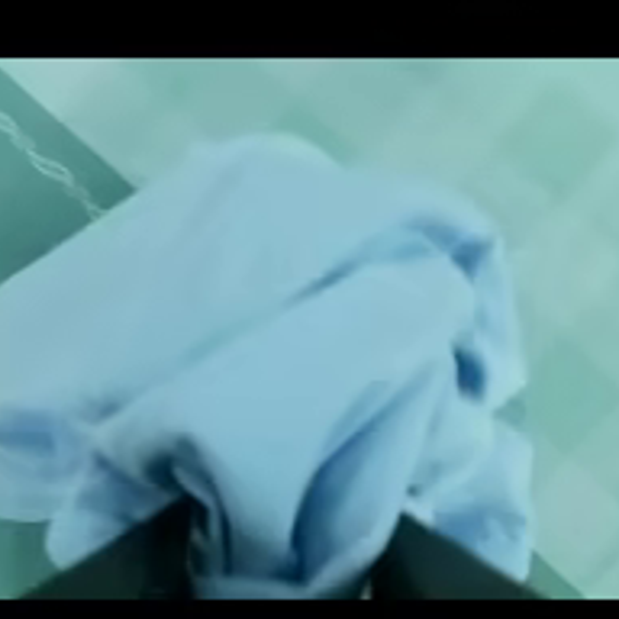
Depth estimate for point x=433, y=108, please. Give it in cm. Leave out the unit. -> 34.8
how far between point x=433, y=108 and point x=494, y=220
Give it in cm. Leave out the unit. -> 5.9
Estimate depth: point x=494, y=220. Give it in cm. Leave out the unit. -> 34.0
